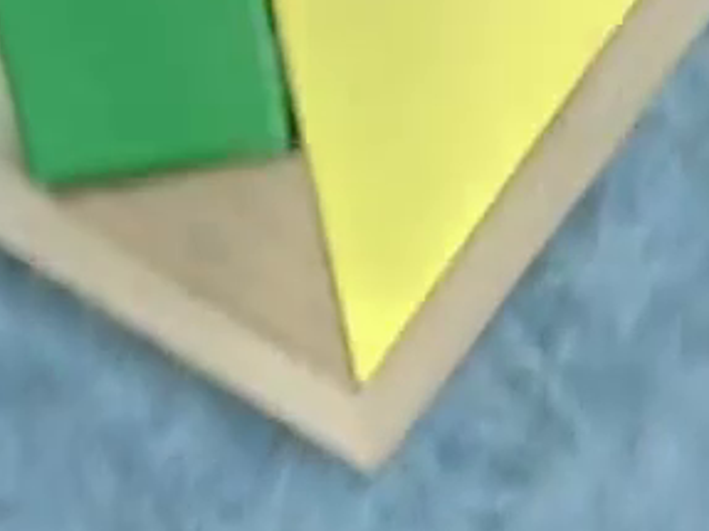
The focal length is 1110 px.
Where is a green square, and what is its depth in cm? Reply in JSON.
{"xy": [129, 6], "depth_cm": 14.4}
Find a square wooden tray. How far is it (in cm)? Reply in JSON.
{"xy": [206, 260], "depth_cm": 15.5}
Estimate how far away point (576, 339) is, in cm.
16.8
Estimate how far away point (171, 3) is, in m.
0.144
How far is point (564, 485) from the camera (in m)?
0.175
